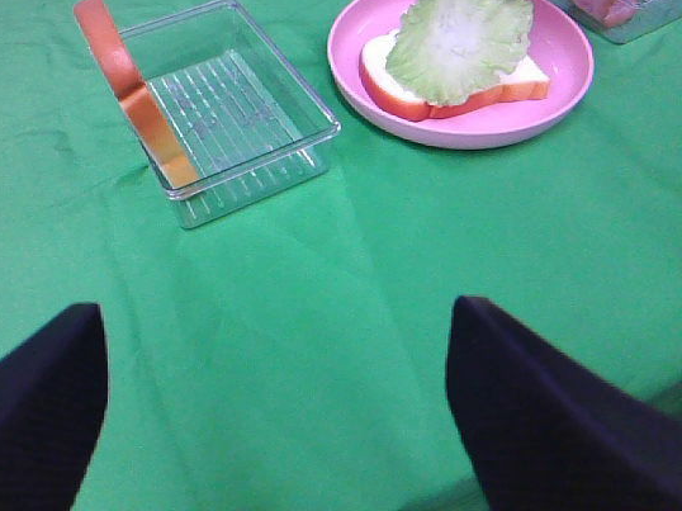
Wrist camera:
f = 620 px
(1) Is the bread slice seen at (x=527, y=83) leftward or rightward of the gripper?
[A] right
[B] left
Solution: [A] right
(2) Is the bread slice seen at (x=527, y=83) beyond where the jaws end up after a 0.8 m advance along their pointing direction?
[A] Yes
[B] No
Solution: [B] No
